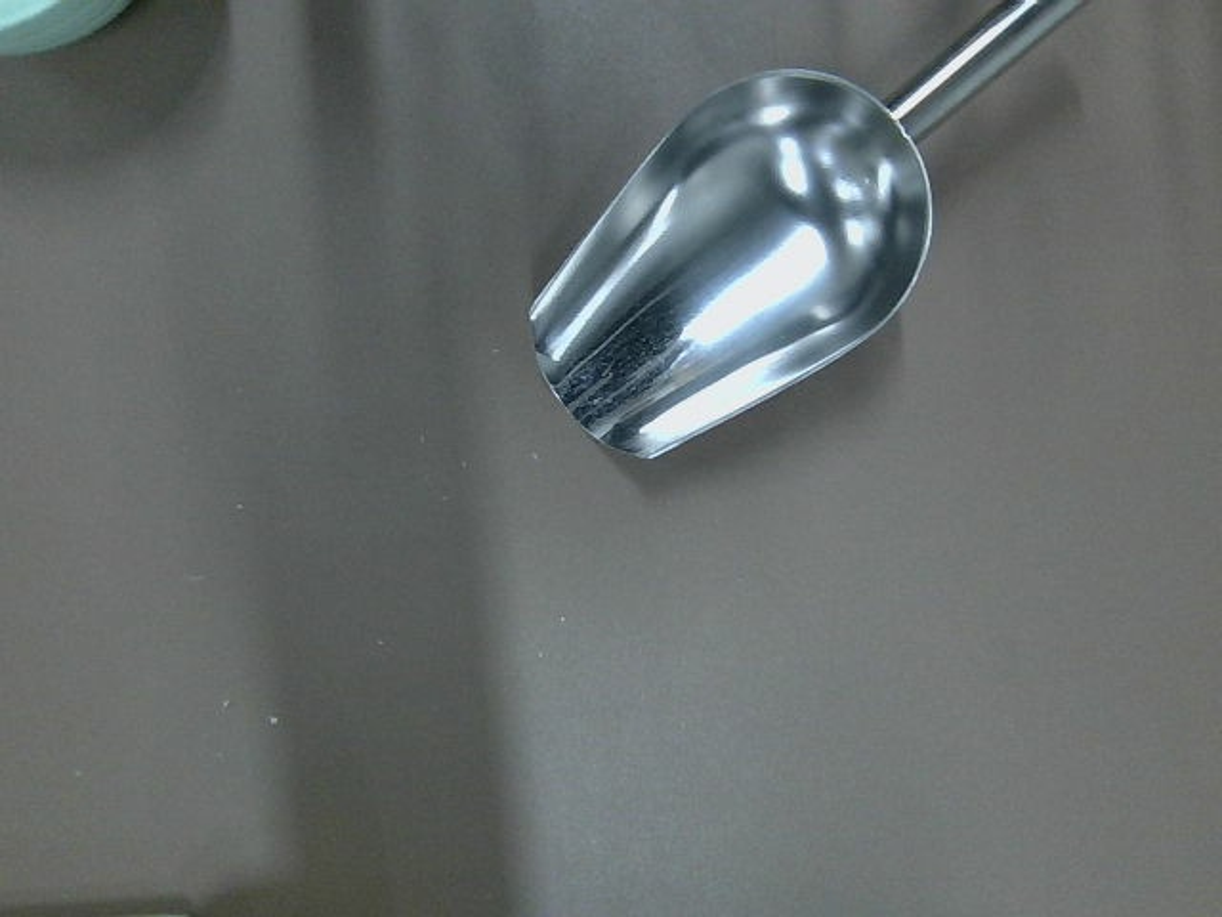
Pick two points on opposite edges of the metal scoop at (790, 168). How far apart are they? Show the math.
True size ≈ 9.2 cm
Edge pixels: (720, 92), (907, 294)
Size in the image = √((907 − 720)² + (294 − 92)²) = 275 px
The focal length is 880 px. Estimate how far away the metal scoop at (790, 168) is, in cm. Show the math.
Depth = focal length × true size ÷ size in the image = 880 × 9.2 ÷ 275 = 29.4 cm
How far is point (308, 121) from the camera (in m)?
0.334
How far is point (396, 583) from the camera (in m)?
0.337
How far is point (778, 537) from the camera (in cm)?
33.4
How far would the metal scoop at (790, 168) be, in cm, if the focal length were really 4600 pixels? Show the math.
Depth = focal length × true size ÷ size in the image = 4600 × 9.2 ÷ 275 = 153.9 cm
